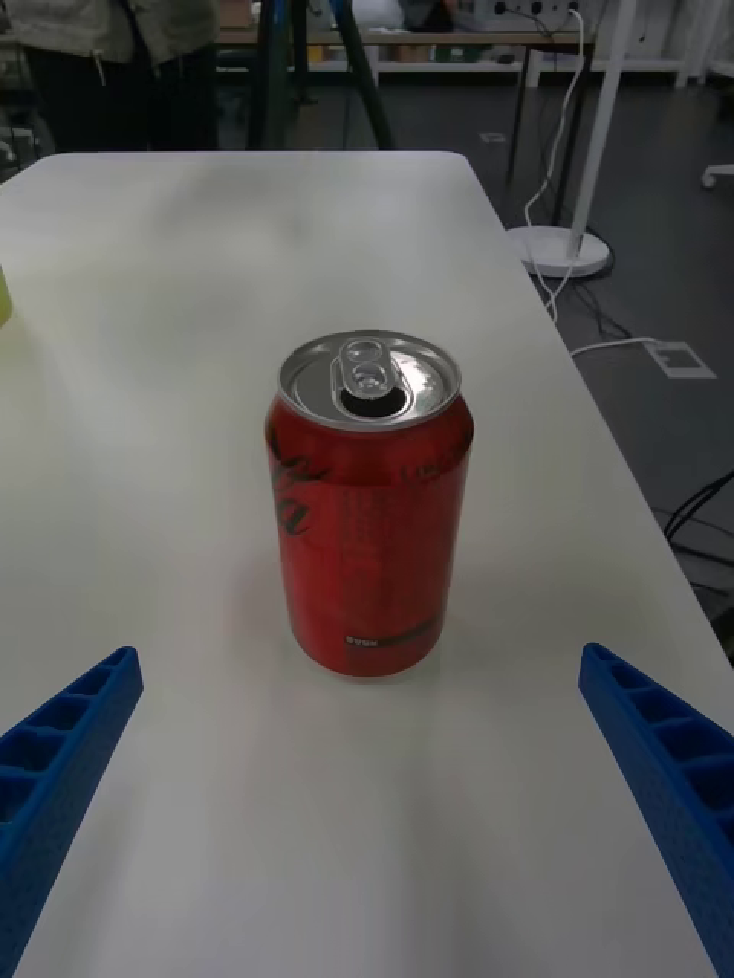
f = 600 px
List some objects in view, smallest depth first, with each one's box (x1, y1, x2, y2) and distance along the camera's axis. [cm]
1. red soda can: [266, 330, 474, 677], 16.3 cm
2. dark green tripod: [248, 0, 395, 150], 118.6 cm
3. white cable: [523, 9, 584, 322], 212.6 cm
4. black cable: [509, 8, 563, 41], 214.8 cm
5. black cable: [570, 280, 633, 339], 219.7 cm
6. white pole stand: [508, 0, 636, 278], 233.5 cm

